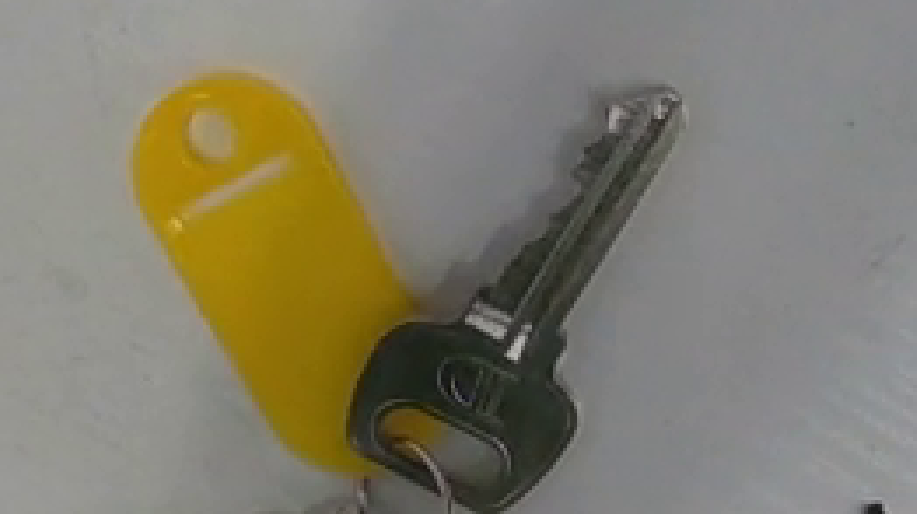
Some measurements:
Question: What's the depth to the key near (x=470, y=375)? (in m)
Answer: 0.145 m

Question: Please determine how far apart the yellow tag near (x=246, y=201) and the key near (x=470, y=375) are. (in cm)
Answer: 3.0 cm

